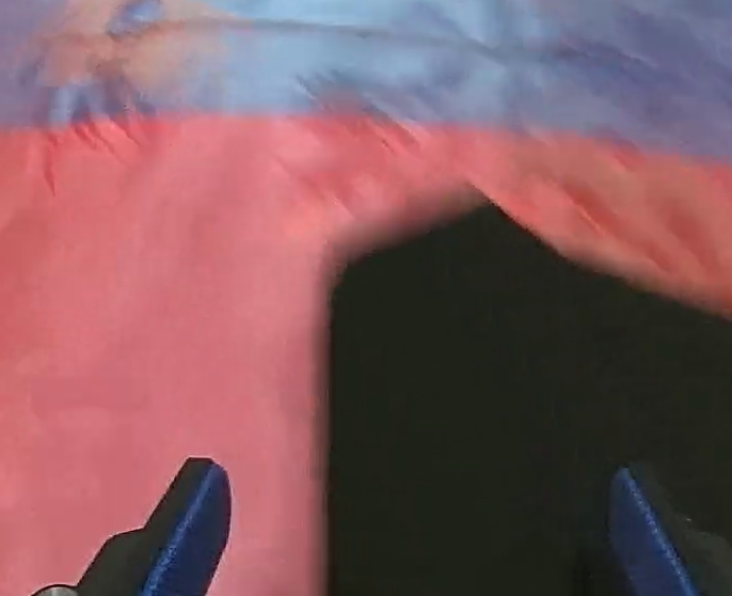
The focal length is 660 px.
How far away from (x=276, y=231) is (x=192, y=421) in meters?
0.079

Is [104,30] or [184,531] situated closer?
[184,531]

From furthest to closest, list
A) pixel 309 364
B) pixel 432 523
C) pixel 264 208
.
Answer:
pixel 264 208 > pixel 309 364 > pixel 432 523

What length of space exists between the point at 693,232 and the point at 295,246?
6.46 inches

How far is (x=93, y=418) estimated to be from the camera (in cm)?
20.2

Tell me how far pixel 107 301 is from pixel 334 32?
17.3 cm

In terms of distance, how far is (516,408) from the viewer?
195 mm

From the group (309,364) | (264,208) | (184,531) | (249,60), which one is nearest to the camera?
(184,531)

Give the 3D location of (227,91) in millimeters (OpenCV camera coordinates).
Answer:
(-63, -93, 283)

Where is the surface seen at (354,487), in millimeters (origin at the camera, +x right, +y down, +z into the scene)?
(-4, 54, 182)

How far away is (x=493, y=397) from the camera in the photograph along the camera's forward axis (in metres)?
0.197

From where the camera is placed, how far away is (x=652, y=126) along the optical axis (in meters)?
0.286

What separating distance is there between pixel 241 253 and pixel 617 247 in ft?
0.473

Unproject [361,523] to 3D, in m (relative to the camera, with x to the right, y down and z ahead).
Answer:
(-0.002, 0.063, 0.176)

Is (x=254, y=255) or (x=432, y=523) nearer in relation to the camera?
(x=432, y=523)

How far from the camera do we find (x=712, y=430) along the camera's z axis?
0.191 meters

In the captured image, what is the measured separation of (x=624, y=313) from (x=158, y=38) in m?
0.253

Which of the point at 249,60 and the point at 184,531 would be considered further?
the point at 249,60

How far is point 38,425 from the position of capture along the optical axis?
19.9 centimetres

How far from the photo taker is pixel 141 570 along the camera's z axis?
0.273 ft

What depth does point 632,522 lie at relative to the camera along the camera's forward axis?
0.101 m

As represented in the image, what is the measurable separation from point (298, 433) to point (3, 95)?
232 millimetres

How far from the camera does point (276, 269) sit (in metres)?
0.234
